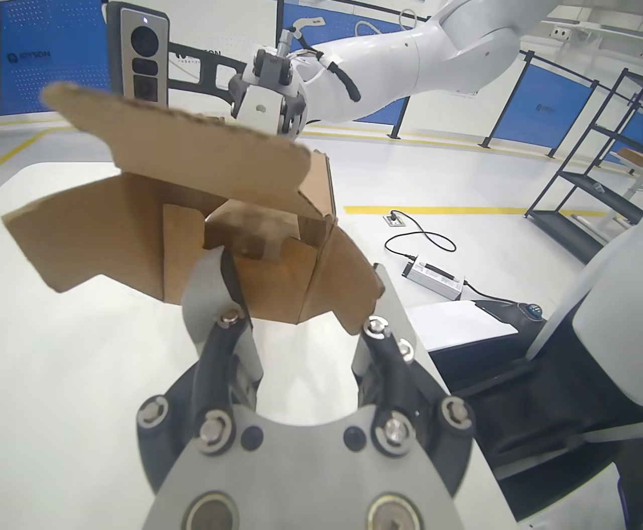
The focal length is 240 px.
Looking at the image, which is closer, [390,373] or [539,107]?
[390,373]

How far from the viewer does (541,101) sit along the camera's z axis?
2754 millimetres

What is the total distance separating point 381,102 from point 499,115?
400.8cm

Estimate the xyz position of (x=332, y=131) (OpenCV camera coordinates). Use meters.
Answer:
(0.291, -1.608, 2.769)

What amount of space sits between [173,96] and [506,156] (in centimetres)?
391.3

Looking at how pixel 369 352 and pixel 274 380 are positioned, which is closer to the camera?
pixel 369 352

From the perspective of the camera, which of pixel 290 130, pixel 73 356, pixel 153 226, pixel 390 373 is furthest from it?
pixel 73 356

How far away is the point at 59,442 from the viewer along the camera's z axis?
0.498 ft

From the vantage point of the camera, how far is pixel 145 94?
0.550ft

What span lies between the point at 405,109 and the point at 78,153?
3302mm

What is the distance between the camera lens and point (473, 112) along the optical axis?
114.83 inches

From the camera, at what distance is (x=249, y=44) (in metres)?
2.044

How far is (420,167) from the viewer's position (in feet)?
7.600

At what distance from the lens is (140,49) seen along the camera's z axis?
0.149 metres

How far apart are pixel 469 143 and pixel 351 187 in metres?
2.464

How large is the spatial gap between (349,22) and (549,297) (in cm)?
273.2

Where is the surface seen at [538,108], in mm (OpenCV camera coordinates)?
(2990, -2086, 2820)

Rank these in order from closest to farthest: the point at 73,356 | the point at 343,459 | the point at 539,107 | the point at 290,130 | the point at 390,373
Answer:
the point at 343,459, the point at 390,373, the point at 290,130, the point at 73,356, the point at 539,107

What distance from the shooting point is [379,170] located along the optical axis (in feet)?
7.097

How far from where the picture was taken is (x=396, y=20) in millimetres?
2154

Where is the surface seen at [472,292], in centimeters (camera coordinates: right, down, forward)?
(83.4, 11.6, 118.9)

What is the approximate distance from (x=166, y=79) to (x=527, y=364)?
2.726 feet

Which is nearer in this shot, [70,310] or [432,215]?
[70,310]
